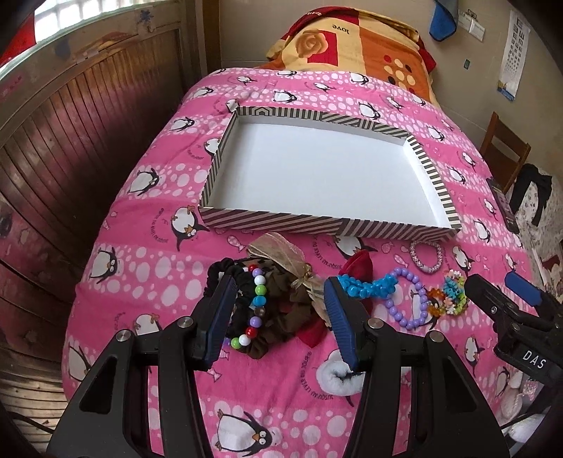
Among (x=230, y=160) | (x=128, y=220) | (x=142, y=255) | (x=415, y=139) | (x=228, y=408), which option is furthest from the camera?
(x=415, y=139)

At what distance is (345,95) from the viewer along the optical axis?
16.61 inches

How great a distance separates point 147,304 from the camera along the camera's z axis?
18.2 centimetres

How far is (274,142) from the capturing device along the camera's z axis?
0.32 metres

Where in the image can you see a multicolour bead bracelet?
(256, 310)

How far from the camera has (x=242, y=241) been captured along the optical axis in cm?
23.0

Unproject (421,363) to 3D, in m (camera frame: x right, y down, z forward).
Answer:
(0.054, 0.050, 0.057)

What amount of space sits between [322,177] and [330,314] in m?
0.22

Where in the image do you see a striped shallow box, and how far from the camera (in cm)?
(274, 221), 21.6 cm

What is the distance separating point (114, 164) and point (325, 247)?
460 mm

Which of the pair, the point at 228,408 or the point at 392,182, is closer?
the point at 228,408

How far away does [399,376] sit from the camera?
0.158 feet

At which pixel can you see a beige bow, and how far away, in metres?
(282, 254), 0.189 metres

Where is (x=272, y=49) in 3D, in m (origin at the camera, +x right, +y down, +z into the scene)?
(-0.021, -0.655, 0.582)

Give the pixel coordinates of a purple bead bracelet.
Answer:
[408, 299]

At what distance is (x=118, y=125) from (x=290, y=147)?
0.38 metres

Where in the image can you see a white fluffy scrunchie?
[341, 377]

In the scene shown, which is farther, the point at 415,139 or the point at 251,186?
the point at 415,139

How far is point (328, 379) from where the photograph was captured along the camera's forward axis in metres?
0.13

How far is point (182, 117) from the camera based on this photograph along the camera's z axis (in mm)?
346

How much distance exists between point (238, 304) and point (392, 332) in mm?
126

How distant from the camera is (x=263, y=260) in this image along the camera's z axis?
195 mm

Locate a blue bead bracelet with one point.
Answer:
[366,286]
